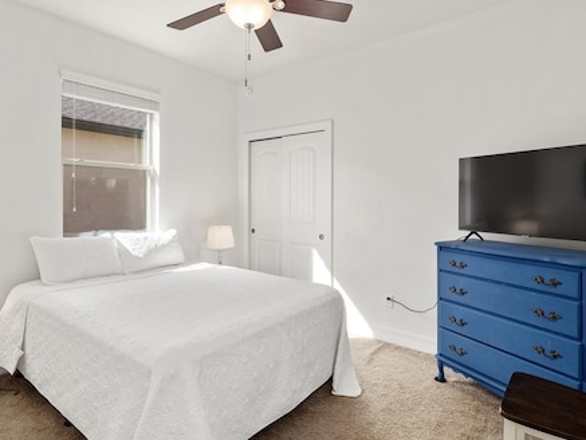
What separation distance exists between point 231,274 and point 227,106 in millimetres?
2299

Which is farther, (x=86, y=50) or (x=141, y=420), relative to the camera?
(x=86, y=50)

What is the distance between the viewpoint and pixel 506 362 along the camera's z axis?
2.21 metres

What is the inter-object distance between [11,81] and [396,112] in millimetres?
3093

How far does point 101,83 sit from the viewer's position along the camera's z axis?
3.24m

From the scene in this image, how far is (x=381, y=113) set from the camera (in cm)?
334

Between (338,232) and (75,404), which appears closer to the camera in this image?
(75,404)

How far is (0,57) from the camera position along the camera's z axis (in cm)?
270

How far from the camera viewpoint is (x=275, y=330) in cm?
201

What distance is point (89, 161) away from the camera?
3.29 m

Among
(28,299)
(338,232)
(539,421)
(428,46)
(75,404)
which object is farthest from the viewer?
(338,232)

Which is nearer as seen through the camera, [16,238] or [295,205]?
[16,238]

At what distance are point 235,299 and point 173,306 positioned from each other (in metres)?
0.36

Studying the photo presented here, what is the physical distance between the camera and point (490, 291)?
89.2 inches

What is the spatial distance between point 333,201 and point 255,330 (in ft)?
6.75

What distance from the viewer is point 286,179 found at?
13.6ft

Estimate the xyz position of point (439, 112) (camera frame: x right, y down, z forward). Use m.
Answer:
(1.22, -0.90, 3.01)

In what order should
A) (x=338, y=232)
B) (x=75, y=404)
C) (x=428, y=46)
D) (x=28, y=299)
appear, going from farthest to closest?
1. (x=338, y=232)
2. (x=428, y=46)
3. (x=28, y=299)
4. (x=75, y=404)

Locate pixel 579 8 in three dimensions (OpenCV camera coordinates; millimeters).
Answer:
(1915, -1411, 2375)

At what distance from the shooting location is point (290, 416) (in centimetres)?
225

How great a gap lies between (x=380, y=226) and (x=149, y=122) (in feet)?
8.27

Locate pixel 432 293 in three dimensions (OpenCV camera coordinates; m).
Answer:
(1.17, 0.60, 3.08)

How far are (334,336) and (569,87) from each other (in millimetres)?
2302
